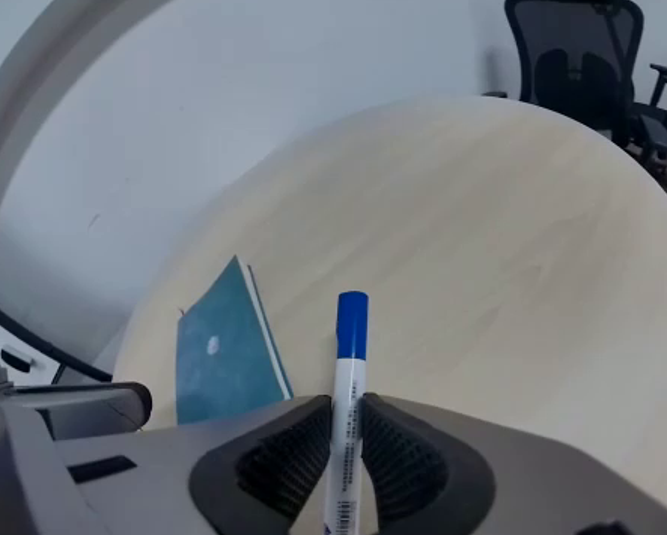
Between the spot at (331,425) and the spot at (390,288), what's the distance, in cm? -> I'd say 12.6 centimetres.
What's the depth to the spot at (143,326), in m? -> That's 0.422 metres.
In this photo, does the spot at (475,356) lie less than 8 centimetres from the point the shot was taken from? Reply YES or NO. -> NO
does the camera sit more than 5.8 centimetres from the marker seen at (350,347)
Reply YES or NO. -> YES
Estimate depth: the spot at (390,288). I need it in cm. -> I'd estimate 19.7 centimetres.
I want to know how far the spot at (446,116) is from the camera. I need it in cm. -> Around 37.2 centimetres.
